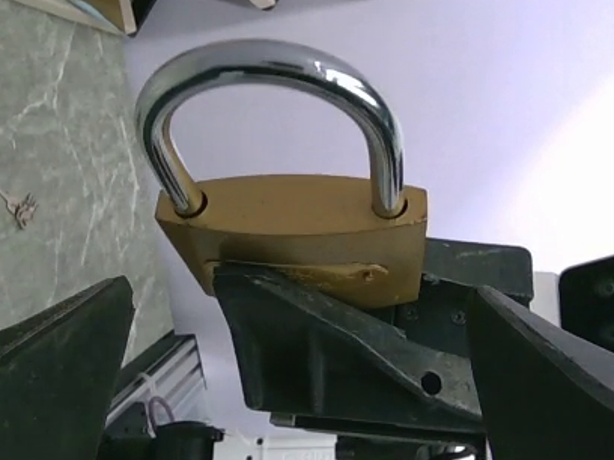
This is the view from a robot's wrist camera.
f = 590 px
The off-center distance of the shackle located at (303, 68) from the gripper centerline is 0.003 m to the right.
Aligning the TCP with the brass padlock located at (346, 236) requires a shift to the right.
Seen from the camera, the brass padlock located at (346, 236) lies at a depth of 0.140 m.
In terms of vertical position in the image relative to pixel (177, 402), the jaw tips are further up.
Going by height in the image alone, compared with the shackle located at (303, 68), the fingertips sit lower.
